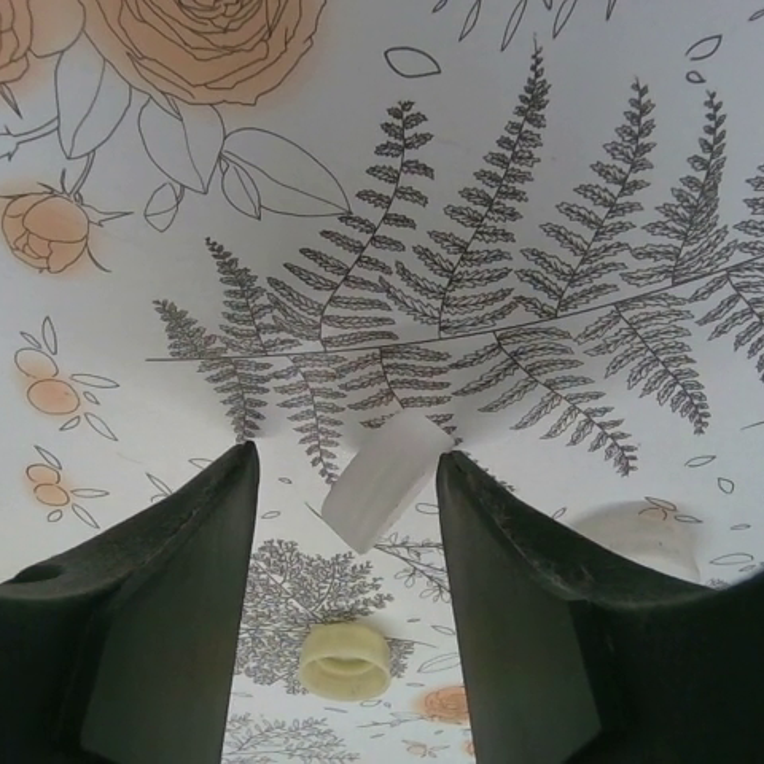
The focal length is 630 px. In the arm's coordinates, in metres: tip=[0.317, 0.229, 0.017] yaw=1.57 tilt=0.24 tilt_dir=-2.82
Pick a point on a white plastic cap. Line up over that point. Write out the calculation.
White plastic cap: pixel (382, 478)
Spot straight below the gripper: (348, 440)
Gap right in the image: about 0.009 m
Gap up in the image: about -0.003 m
Image right, in the arm's axes = (cos(yaw), sin(yaw)) = (cos(1.57), sin(1.57)) = (0.001, 1.000)
Image up, in the arm's axes = (-sin(yaw), cos(yaw)) = (-1.000, 0.001)
Move = gap right * image right + gap up * image up = 0.009 * (0.001, 1.000) + (-0.003) * (-1.000, 0.001) = (0.003, 0.009) m
Target = tip + move = (0.317, 0.229) + (0.003, 0.009) = (0.320, 0.238) m
Distance to move = sqrt(0.003^2 + 0.009^2) = 0.009 m
Already lined up (within 0.02 m)? 0.009 < 0.02, so yes
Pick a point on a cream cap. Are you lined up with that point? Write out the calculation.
Cream cap: pixel (344, 661)
Spot straight below the gripper: (348, 440)
Gap right in the image: about -0.002 m
Gap up in the image: about -0.097 m
Image right, in the arm's axes = (cos(yaw), sin(yaw)) = (cos(1.57), sin(1.57)) = (0.001, 1.000)
Image up, in the arm's axes = (-sin(yaw), cos(yaw)) = (-1.000, 0.001)
Move = gap right * image right + gap up * image up = -0.002 * (0.001, 1.000) + (-0.097) * (-1.000, 0.001) = (0.097, -0.002) m
Target = tip + move = (0.317, 0.229) + (0.097, -0.002) = (0.414, 0.227) m
Distance to move = sqrt(0.097^2 + (-0.002)^2) = 0.097 m
Lined up (within 0.02 m)? 0.097 >= 0.02, so no
